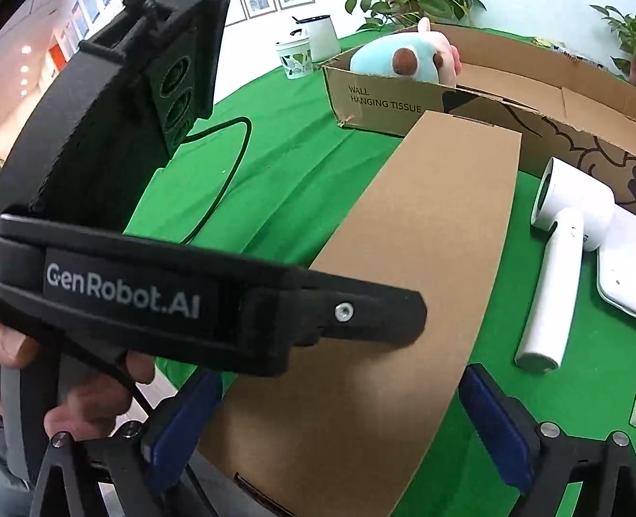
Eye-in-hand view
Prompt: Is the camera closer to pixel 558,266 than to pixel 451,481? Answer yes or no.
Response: no

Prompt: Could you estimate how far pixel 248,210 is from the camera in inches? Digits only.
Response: 10.7

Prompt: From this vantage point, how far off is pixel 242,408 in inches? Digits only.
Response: 4.3

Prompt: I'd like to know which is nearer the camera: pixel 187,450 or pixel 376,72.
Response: pixel 187,450

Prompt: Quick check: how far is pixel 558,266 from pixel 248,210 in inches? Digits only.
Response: 10.1

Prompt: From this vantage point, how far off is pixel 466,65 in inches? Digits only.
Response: 16.8

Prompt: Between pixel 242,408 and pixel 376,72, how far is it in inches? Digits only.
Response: 11.6

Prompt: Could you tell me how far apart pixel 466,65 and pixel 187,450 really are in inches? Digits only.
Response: 25.5

